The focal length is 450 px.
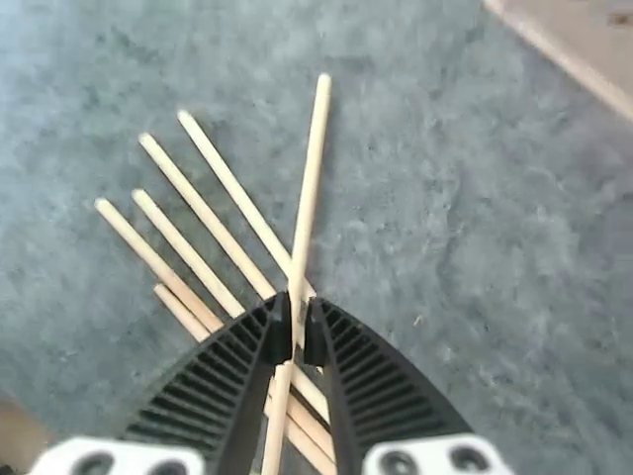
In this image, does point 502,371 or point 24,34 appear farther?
point 24,34

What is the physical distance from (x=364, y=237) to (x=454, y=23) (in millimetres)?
99

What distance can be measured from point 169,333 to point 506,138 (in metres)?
0.158

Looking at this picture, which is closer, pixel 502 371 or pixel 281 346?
pixel 281 346

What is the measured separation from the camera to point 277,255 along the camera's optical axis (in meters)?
0.183

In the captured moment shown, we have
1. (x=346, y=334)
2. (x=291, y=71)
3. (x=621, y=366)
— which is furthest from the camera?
(x=291, y=71)

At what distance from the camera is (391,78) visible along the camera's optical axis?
0.191 meters

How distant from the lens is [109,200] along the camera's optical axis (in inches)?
8.00

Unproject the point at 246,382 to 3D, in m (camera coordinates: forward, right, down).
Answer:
(0.095, -0.014, 0.032)

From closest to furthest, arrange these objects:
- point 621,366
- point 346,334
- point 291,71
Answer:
point 346,334
point 621,366
point 291,71

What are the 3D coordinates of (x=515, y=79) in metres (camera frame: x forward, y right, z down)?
(0.182, 0.082, -0.061)

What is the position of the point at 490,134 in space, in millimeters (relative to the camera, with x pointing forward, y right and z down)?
(180, 71, -39)

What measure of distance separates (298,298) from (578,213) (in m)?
0.110

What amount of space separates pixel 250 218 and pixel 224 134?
0.042 m

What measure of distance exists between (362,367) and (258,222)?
99 millimetres

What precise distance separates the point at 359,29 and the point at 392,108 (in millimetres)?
40

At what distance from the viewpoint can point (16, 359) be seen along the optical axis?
197 millimetres

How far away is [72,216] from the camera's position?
8.08 inches

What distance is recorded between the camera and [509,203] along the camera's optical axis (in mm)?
174

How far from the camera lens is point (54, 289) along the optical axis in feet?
0.657

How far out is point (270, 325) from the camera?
0.373 feet

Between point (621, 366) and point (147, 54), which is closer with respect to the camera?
point (621, 366)

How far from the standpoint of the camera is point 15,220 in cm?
21.0
